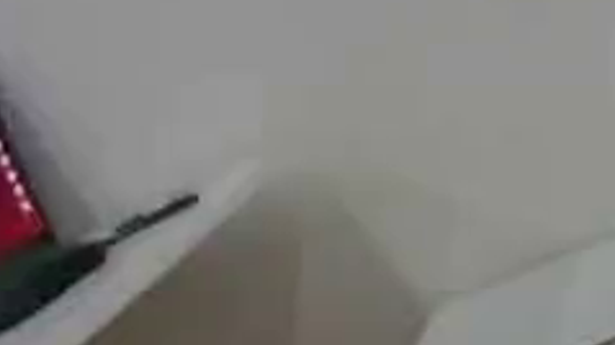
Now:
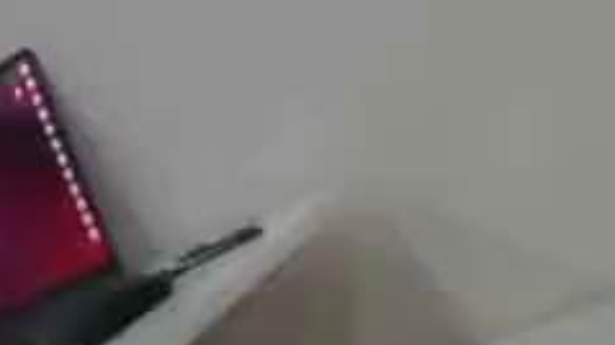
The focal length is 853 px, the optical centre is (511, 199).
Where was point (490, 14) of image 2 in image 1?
out of view
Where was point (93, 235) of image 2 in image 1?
[26, 207]
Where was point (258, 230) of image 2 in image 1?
[195, 198]
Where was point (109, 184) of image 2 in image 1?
[41, 154]
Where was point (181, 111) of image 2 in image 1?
[113, 78]
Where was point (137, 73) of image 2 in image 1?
[65, 38]
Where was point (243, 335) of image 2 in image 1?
[185, 306]
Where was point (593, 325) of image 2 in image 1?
[536, 285]
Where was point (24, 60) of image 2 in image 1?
out of view
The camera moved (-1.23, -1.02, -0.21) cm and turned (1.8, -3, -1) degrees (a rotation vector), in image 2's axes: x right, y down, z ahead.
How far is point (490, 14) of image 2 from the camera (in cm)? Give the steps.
Match in image 1: out of view, so can't triangulate
Depth ≈ 75.0 cm
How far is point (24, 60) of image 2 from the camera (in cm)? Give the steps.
Match in image 1: out of view, so can't triangulate
Depth ≈ 89.5 cm
